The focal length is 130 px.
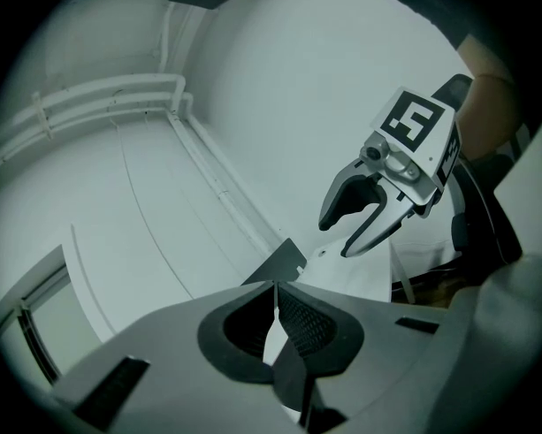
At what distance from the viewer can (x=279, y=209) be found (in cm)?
102.1

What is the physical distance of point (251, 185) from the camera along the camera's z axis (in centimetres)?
109.4

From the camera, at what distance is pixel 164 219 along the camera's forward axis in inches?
27.02

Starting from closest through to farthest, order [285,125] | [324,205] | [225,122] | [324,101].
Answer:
[324,205], [324,101], [285,125], [225,122]

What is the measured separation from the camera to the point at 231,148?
3.580ft

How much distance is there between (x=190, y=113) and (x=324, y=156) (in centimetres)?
142.4

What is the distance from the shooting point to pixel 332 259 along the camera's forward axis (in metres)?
0.716

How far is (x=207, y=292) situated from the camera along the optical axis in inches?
25.82

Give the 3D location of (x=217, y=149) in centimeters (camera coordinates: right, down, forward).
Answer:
(-47.8, -59.1, 106.0)

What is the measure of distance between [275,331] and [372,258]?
21.08 inches

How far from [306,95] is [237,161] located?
2.412 feet

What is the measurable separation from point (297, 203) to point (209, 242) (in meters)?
0.640

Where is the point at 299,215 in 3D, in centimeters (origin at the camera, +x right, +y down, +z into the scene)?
(20.3, -1.2, 94.4)

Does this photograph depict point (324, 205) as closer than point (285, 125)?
Yes

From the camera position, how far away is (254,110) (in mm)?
850

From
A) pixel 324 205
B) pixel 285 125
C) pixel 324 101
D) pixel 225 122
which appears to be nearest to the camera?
pixel 324 205

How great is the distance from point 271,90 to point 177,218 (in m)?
1.068

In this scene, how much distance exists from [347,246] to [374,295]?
41.1cm

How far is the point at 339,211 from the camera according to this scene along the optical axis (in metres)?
0.172

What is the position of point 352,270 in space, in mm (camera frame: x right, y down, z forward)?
(367, 243, 527)

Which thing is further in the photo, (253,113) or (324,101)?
(253,113)

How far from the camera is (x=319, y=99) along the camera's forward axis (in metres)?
0.598

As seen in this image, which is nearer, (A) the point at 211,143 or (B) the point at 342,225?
(B) the point at 342,225
